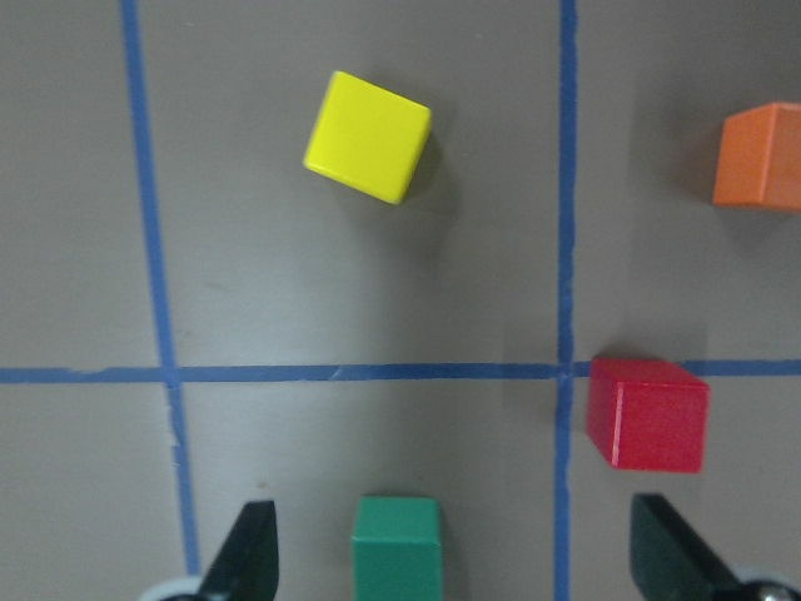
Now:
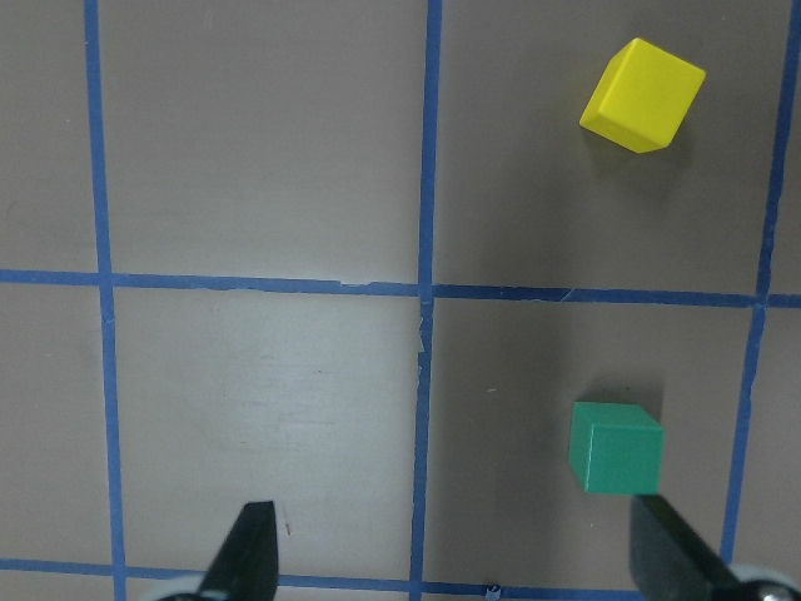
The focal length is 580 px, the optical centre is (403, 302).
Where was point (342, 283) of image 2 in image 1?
[73, 370]
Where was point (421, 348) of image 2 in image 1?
[174, 442]
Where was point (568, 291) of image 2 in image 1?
[337, 368]
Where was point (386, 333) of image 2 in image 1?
[131, 426]
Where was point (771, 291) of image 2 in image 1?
[576, 358]
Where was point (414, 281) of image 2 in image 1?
[157, 364]
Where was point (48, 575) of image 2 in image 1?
out of view
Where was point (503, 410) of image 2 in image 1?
[277, 509]
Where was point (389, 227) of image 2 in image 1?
[119, 303]
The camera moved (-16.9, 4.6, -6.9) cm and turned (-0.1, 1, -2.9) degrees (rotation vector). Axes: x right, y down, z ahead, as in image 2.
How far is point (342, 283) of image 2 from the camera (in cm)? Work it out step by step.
Same point in image 1: (73, 370)
Lens distortion: small
Without the rotation = (73, 370) rotated by (0.1, -1, 2.9) degrees = (56, 352)
Parallax in x = 56 - 342 = -286 px
Pixels from centre = 56 - 403 = -347 px
Depth = (focal length · move right - pixels from centre · move ahead) / parallax = (580 · (-16.9) - (-347) · (-6.9)) / (-286) = (-9802 - 2394.3) / (-286) = -12196.3 / (-286) = 42.6 cm
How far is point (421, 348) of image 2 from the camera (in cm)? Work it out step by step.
Same point in image 1: (174, 442)
Lens distortion: small
Without the rotation = (174, 442) rotated by (0.1, -1, 2.9) degrees = (155, 430)
Parallax in x = 155 - 421 = -266 px
Pixels from centre = 155 - 403 = -248 px
Depth = (focal length · move right - pixels from centre · move ahead) / parallax = (580 · (-16.9) - (-248) · (-6.9)) / (-266) = (-9802 - 1711.2) / (-266) = -11513.2 / (-266) = 43.3 cm
